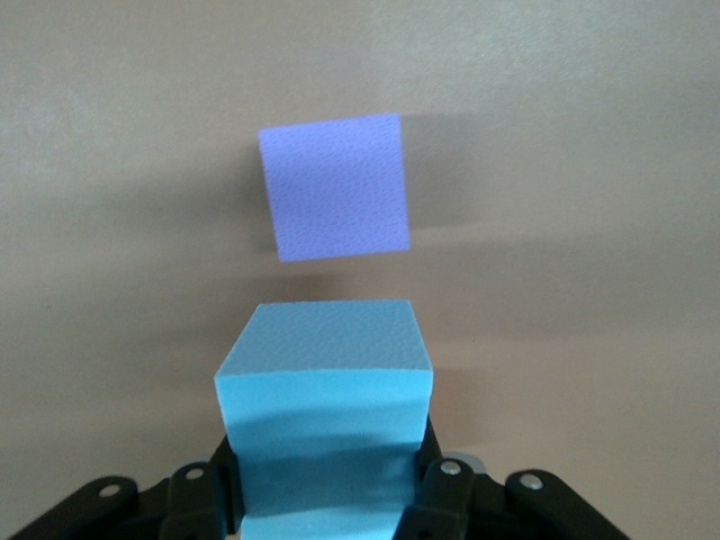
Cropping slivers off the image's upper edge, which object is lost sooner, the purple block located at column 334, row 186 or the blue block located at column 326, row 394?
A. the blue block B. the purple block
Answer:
B. the purple block
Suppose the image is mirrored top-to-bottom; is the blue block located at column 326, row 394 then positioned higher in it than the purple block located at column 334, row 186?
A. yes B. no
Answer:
A. yes
